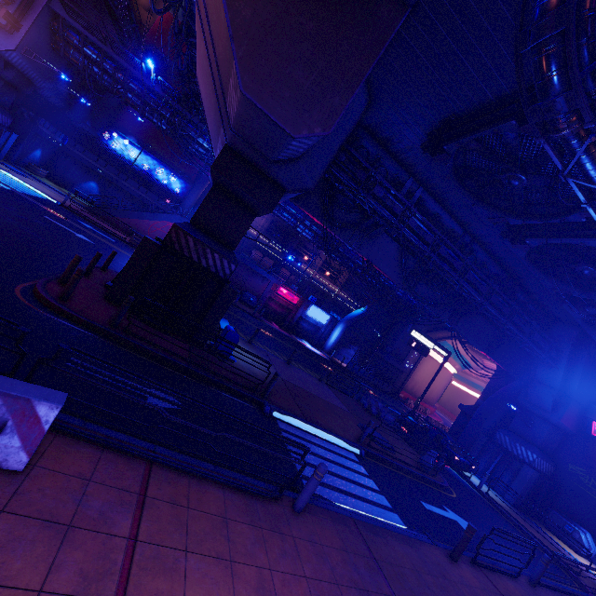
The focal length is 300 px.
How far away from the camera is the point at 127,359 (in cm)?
819

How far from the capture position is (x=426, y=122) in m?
12.2

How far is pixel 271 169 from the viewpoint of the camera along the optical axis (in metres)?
11.5

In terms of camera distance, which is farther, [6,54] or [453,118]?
[6,54]

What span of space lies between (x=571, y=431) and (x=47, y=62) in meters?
47.1

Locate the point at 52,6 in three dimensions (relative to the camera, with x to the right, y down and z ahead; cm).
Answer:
(-1796, -2137, 2181)

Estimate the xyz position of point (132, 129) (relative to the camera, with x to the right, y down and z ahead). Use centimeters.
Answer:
(-2300, -2339, 4147)

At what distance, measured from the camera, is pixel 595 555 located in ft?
59.7

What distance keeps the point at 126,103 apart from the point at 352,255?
26.3 m

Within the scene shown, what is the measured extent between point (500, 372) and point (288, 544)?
28.9m

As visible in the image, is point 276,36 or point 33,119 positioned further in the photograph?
point 33,119

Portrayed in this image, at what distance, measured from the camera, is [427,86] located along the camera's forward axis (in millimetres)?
10664

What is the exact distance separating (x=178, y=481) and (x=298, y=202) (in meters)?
14.6

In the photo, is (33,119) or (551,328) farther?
(33,119)

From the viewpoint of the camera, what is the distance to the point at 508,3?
7355 millimetres

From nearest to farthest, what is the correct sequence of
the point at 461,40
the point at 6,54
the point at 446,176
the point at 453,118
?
the point at 461,40
the point at 453,118
the point at 446,176
the point at 6,54

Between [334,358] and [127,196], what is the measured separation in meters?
33.1

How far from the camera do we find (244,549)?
15.1 ft

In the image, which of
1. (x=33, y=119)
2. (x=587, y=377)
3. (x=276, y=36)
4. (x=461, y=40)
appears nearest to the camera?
(x=276, y=36)

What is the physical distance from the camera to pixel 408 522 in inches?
360

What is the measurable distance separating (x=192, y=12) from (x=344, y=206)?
13.7m

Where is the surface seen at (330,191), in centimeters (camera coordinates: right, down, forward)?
(179, -594, 1659)

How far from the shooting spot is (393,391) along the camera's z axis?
135 feet
